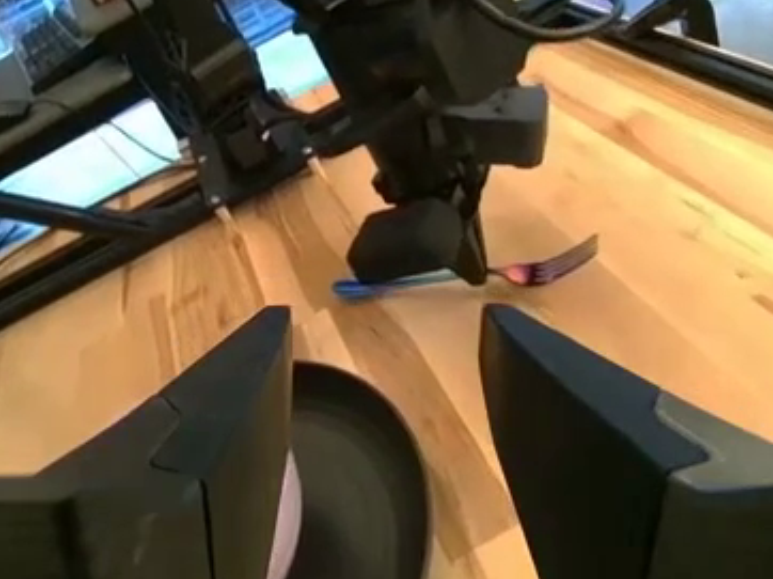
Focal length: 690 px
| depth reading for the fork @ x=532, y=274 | 0.479 metres |
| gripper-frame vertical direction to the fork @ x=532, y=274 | down |
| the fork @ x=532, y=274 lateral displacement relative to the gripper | 0.130 metres right |
